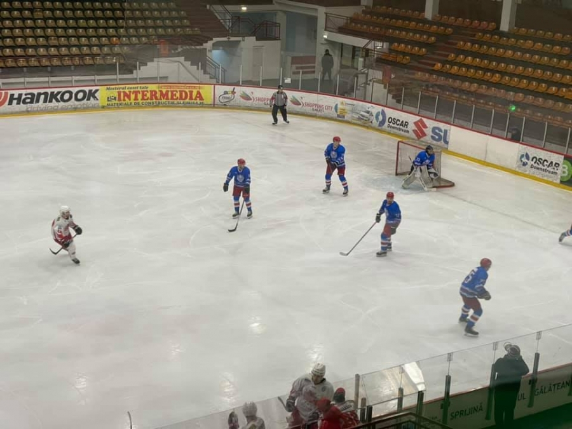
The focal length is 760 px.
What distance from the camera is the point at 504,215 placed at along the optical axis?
15.7 m

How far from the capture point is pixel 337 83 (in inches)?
947

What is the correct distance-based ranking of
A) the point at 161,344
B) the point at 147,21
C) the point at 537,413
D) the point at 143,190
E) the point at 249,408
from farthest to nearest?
1. the point at 147,21
2. the point at 143,190
3. the point at 161,344
4. the point at 537,413
5. the point at 249,408

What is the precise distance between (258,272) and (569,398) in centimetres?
542

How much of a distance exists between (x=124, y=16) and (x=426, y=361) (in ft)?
78.9

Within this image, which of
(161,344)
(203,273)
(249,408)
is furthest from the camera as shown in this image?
(203,273)

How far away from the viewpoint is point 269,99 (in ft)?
80.3

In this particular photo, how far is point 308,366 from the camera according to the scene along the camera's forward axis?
9.71m

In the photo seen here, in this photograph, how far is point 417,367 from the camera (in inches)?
297

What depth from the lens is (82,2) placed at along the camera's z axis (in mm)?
28578

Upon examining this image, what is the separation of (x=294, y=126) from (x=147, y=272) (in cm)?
1127

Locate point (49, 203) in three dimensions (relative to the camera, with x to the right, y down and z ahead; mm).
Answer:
(-4731, -216, 15281)

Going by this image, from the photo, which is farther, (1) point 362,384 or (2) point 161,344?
(2) point 161,344

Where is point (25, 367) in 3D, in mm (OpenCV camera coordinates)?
(-3228, 1900, 9461)

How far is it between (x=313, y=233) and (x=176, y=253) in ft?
8.77

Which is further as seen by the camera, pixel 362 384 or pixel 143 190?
pixel 143 190

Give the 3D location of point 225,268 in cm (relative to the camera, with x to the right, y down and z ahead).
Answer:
(-100, 89, 1259)

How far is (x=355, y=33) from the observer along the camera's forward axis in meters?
29.0

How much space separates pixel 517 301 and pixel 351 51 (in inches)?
786

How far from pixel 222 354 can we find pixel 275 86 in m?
17.2

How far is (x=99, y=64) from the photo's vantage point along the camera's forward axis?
78.7 feet

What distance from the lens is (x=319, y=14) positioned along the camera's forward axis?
98.4 feet
